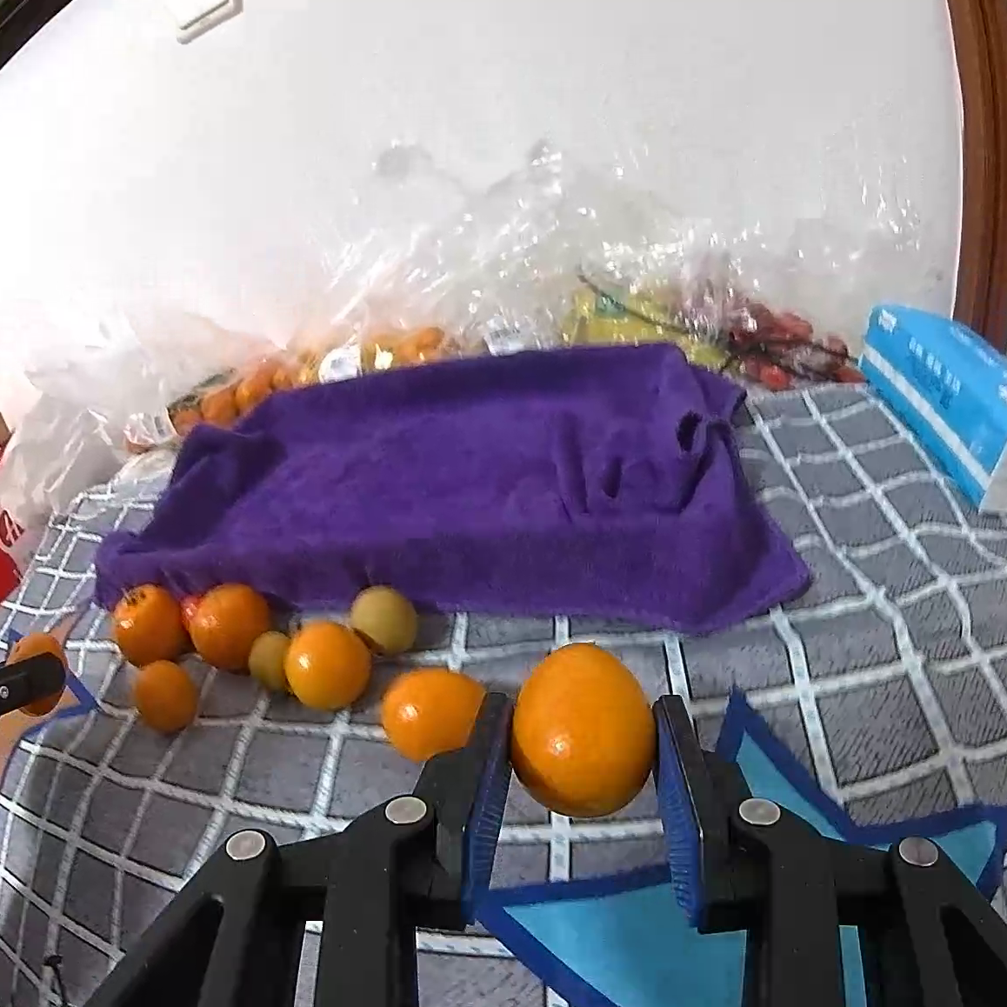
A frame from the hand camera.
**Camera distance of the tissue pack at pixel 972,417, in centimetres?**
21.9

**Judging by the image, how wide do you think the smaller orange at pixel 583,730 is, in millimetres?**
29

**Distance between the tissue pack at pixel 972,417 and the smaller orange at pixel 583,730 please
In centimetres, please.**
26.3

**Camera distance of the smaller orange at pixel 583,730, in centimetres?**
10.2

